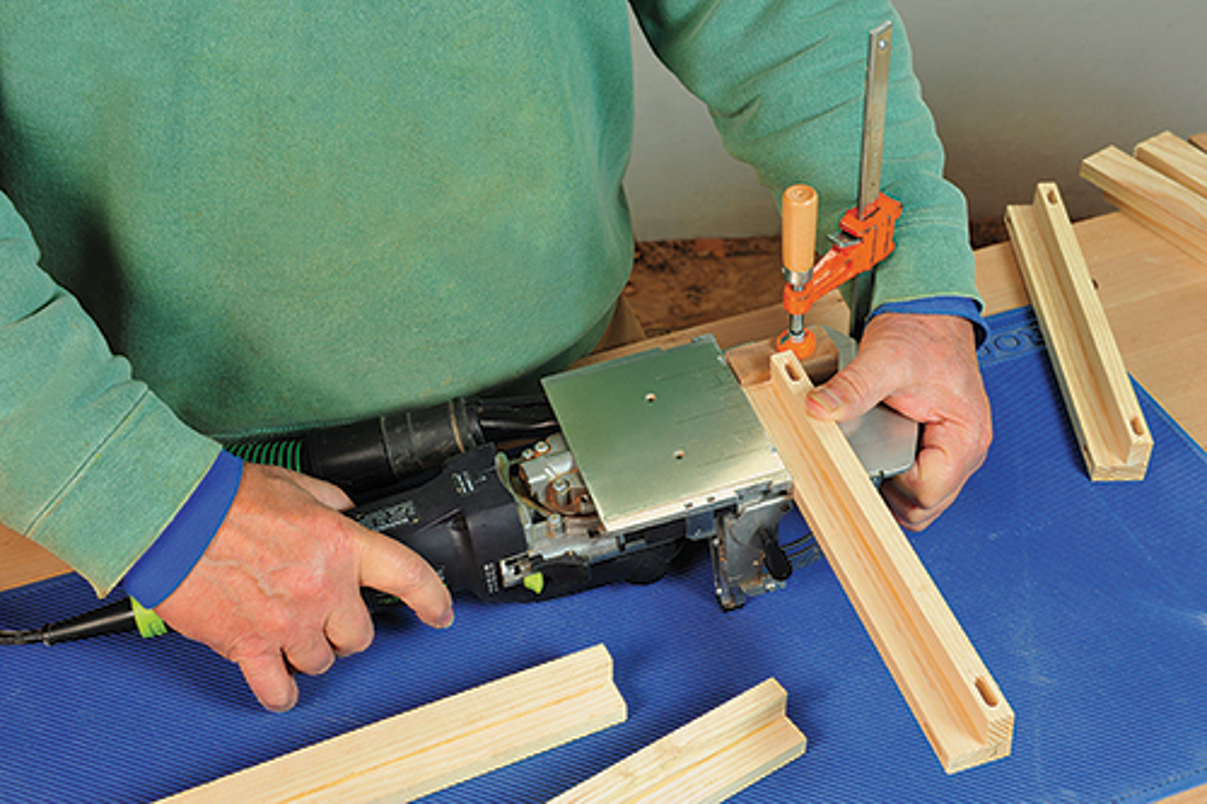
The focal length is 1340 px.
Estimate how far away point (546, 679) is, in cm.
85.0
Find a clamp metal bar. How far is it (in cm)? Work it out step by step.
Pixel: (875, 117)
Opposite edges: (865, 218), (884, 22)
Span in pixels = √((884 - 865)² + (218 - 22)²) = 197 px
True span ≈ 11.9 cm
Depth = focal length · true span / span in pixels = 1340 · 11.9 / 197 = 80.9 cm
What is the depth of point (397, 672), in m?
0.884
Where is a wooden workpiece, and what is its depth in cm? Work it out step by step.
Pixel: (882, 575)
Opposite edges: (742, 363), (988, 759)
Span in pixels = √((988 - 742)² + (759 - 363)²) = 466 px
True span ≈ 27.3 cm
Depth = focal length · true span / span in pixels = 1340 · 27.3 / 466 = 78.5 cm
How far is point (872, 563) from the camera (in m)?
0.802
